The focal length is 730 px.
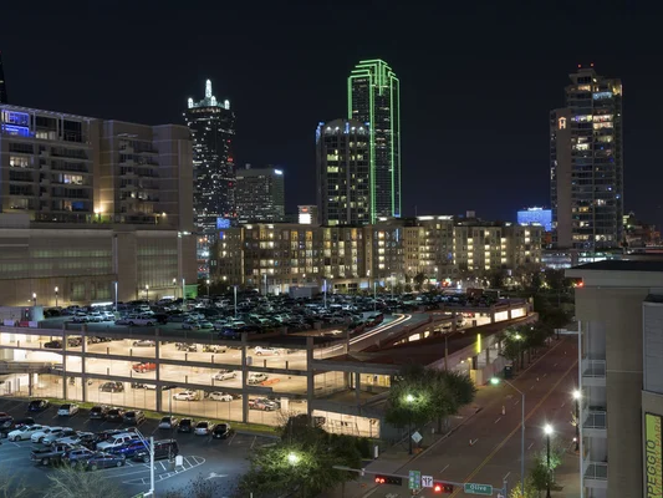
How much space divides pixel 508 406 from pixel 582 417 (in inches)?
1287

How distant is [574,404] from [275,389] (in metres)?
25.0

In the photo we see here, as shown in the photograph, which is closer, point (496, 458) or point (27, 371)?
point (496, 458)

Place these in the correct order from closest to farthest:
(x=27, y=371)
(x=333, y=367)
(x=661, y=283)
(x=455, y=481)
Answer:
(x=661, y=283), (x=455, y=481), (x=333, y=367), (x=27, y=371)

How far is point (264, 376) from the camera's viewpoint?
6757 centimetres

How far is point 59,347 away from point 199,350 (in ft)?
51.8

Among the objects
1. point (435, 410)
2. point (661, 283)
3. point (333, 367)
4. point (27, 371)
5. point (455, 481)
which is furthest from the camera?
point (27, 371)

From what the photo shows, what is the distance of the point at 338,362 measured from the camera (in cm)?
5881

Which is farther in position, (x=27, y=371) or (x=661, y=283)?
(x=27, y=371)

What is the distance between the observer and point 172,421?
59.1 m

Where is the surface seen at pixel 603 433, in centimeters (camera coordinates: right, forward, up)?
(1071, 2852, -726)

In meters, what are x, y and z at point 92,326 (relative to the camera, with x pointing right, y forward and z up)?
(-24.92, 75.77, -8.12)

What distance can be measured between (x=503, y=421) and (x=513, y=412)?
3454 mm

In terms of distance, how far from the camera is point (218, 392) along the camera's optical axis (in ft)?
212

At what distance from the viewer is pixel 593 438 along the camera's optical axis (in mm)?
29287

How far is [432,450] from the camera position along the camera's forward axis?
48.7m

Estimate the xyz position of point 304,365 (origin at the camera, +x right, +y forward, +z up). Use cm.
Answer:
(-237, 6278, -1006)

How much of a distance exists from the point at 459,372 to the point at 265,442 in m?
20.6

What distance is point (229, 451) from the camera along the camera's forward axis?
52505mm

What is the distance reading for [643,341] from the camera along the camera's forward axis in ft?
83.6

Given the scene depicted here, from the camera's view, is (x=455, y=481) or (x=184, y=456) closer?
(x=455, y=481)

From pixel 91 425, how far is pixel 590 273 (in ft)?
156

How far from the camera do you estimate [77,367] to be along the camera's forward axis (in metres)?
75.2
